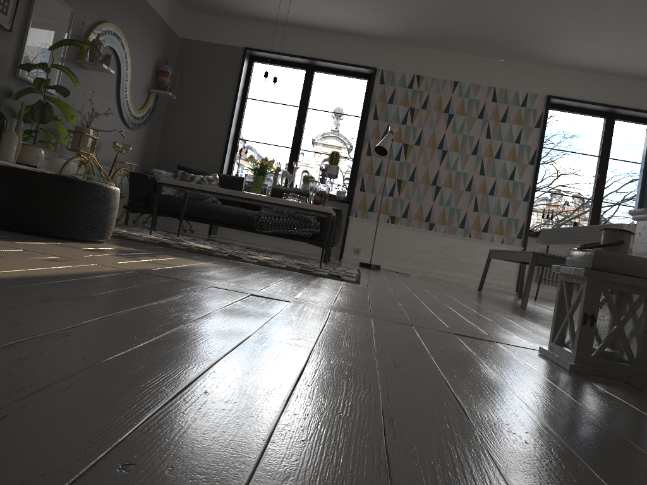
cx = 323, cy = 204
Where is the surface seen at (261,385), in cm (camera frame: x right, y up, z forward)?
(-11, -31, 97)

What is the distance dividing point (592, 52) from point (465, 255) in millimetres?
2888

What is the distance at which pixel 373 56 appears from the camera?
7.55m

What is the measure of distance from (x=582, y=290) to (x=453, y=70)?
6090mm

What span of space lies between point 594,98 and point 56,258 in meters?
7.06

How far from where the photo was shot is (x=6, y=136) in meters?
4.17

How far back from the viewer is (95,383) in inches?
32.0

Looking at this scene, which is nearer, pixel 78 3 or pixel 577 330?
pixel 577 330

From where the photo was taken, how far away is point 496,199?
24.0 ft

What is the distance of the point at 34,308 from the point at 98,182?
210 cm

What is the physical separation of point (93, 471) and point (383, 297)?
2.56 metres

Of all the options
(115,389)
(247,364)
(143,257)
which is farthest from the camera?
(143,257)

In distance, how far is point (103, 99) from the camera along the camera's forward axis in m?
5.99

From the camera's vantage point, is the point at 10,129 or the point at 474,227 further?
the point at 474,227

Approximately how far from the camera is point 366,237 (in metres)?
7.38

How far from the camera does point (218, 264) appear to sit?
10.6ft

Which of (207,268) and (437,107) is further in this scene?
(437,107)

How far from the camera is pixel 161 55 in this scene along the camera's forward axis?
7.27m

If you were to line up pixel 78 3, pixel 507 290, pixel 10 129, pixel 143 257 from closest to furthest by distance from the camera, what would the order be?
pixel 143 257 < pixel 10 129 < pixel 78 3 < pixel 507 290

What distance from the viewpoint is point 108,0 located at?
5.73 meters

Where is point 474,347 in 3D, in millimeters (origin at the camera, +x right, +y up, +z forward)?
(505, -479, 1875)

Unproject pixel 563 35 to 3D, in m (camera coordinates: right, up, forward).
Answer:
(2.72, 1.91, 6.32)

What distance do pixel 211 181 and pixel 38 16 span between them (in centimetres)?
238
